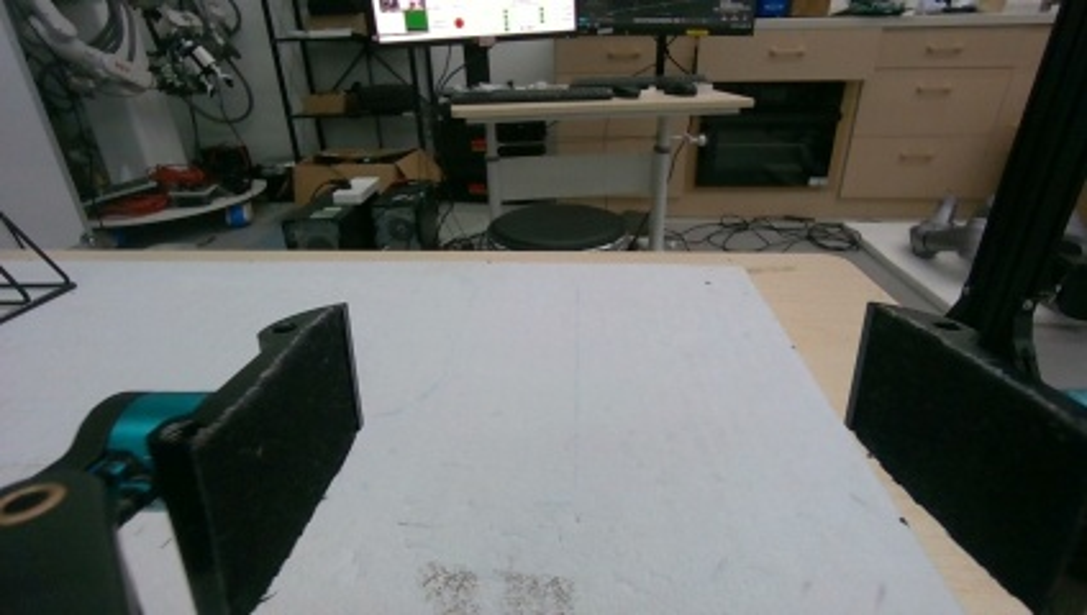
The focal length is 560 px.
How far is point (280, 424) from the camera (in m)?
0.071
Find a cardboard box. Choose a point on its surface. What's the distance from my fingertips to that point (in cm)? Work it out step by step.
Where the fingertips would meet: at (587, 348), depth ~ 11.2 cm
Cardboard box: at (393, 165), depth ~ 253.5 cm
Forward = object depth - fingertip depth = 253.5 - 11.2 = 242.3 cm
Right of the fingertips ~ -69.0 cm
Down from the fingertips ~ -65.8 cm
Total distance = sqrt(forward**2 + right**2 + down**2) = sqrt(242.3**2 + (-69.0)**2 + (-65.8)**2) = 260.4 cm
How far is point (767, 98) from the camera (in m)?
2.505
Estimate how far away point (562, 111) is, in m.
1.429
